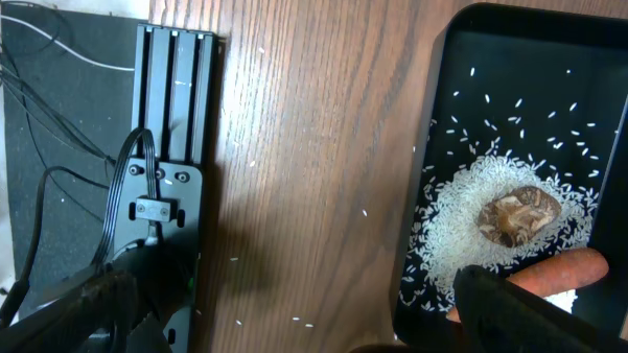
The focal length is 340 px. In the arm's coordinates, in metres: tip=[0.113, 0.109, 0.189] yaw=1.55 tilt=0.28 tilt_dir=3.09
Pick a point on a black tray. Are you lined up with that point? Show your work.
Black tray: at (548, 56)
Where the gripper would land: (293, 164)
Offset right in the image ≈ 0.203 m
Offset up in the image ≈ 0.089 m
Image right, in the arm's axes = (cos(yaw), sin(yaw)) = (cos(1.55), sin(1.55)) = (0.021, 1.000)
Image up, in the arm's axes = (-sin(yaw), cos(yaw)) = (-1.000, 0.021)
Move = offset right · image right + offset up · image up = 0.203 · (0.021, 1.000) + 0.089 · (-1.000, 0.021) = (-0.085, 0.205) m
Goal = tip + move = (0.113, 0.109) + (-0.085, 0.205) = (0.028, 0.314) m
Length of the move = √((-0.085)² + 0.205²) = 0.222 m
Lined up (within 0.02 m)? 0.222 ≥ 0.02, so no
